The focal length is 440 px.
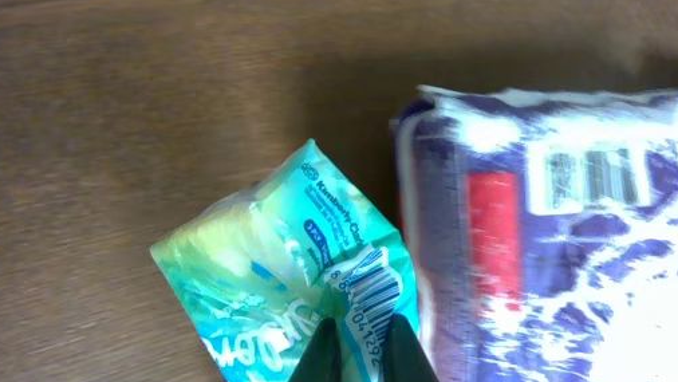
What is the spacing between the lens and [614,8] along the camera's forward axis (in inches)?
6.66

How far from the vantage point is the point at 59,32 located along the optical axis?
0.148 m

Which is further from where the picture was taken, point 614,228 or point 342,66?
point 342,66

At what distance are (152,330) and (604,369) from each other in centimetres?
14.5

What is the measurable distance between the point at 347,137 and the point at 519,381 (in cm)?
9.6

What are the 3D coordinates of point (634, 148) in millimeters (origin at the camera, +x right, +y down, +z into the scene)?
(76, -11, 106)

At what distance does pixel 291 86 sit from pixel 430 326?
94mm

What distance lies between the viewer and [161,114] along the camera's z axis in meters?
0.154

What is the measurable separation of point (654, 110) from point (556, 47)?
0.224ft

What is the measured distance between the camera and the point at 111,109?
0.499 feet

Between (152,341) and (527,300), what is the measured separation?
0.128m

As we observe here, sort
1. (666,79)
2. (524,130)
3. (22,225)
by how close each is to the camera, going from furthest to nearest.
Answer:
(666,79) → (22,225) → (524,130)

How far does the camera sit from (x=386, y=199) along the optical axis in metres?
0.164

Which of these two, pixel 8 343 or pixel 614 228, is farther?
pixel 8 343

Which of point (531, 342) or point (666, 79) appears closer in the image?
point (531, 342)

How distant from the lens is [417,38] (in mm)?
161

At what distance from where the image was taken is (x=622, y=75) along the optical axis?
0.172 m

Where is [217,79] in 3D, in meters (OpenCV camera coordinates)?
(-0.042, -0.039, 0.155)

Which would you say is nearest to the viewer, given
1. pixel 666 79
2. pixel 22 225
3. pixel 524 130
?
pixel 524 130

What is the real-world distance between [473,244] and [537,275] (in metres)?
0.018

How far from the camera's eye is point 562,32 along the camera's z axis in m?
0.168

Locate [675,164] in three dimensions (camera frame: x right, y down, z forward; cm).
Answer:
(8.9, -0.7, 10.8)

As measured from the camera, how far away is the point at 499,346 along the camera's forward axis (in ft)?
0.355
